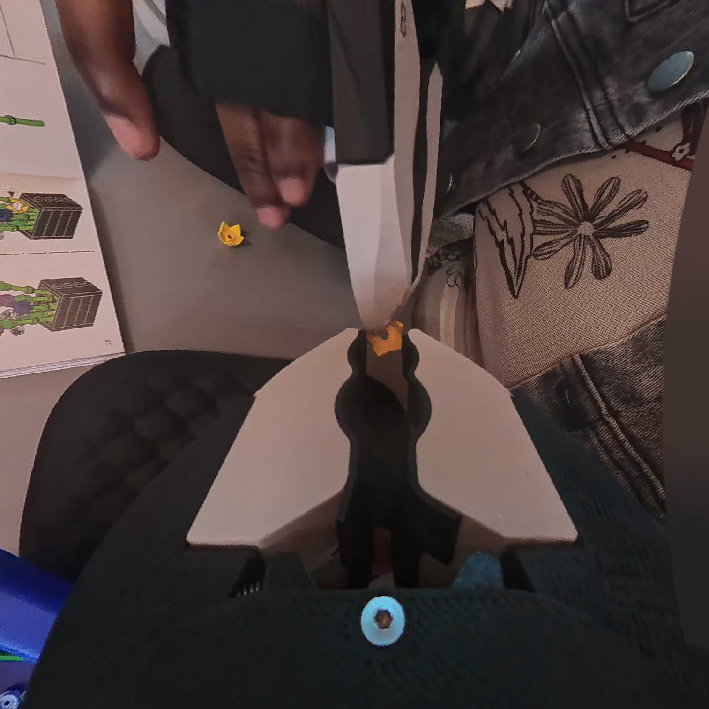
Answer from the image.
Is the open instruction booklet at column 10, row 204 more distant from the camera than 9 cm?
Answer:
Yes.
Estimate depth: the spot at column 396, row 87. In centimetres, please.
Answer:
Approximately 9.1 cm.
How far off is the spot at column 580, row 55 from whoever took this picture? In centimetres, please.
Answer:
Approximately 18.7 cm.
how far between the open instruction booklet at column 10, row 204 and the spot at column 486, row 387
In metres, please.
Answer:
Approximately 0.235 m.
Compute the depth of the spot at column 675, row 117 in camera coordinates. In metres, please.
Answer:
Approximately 0.159 m.
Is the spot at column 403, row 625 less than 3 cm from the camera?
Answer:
No.
